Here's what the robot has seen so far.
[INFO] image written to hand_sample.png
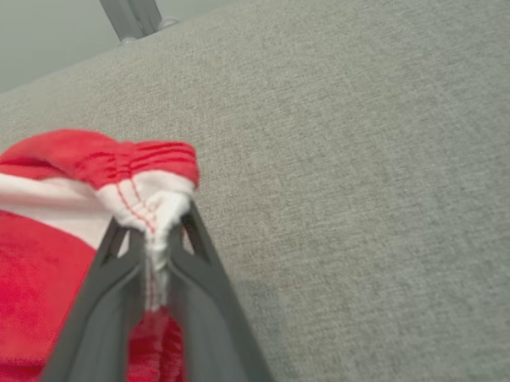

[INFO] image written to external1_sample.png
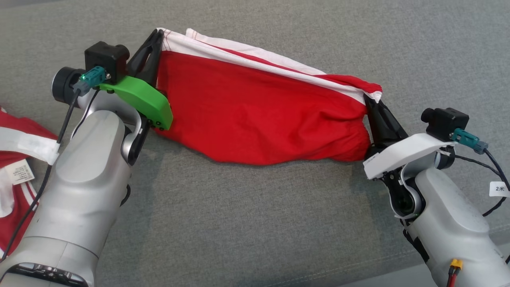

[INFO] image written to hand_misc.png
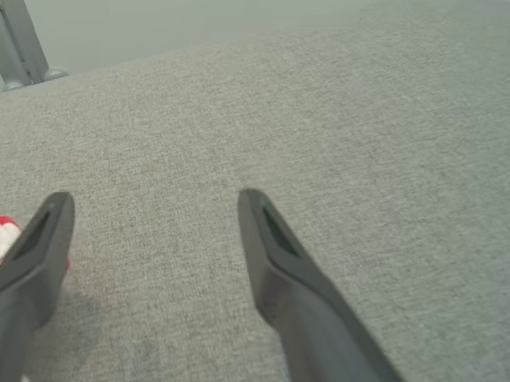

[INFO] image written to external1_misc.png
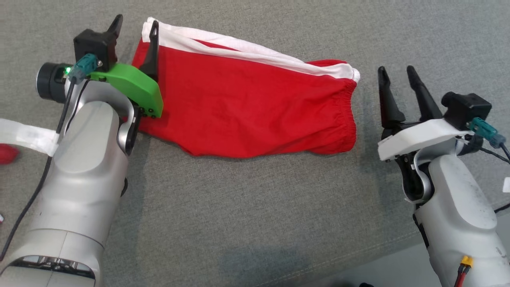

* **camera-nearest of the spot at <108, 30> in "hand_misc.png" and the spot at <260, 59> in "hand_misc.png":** the spot at <260, 59> in "hand_misc.png"
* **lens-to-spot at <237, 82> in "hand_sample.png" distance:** 225 millimeters
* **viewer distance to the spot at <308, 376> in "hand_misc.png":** 74 millimeters
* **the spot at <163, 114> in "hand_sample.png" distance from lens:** 221 millimeters
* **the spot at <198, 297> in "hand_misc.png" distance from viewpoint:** 160 millimeters
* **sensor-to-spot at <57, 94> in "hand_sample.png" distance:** 277 millimeters
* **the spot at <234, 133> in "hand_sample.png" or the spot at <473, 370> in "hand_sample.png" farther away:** the spot at <234, 133> in "hand_sample.png"
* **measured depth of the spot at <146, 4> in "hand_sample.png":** 579 millimeters
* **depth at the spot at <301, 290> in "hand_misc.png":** 83 millimeters
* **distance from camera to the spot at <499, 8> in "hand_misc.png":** 356 millimeters
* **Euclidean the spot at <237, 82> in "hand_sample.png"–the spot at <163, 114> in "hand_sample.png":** 43 millimeters
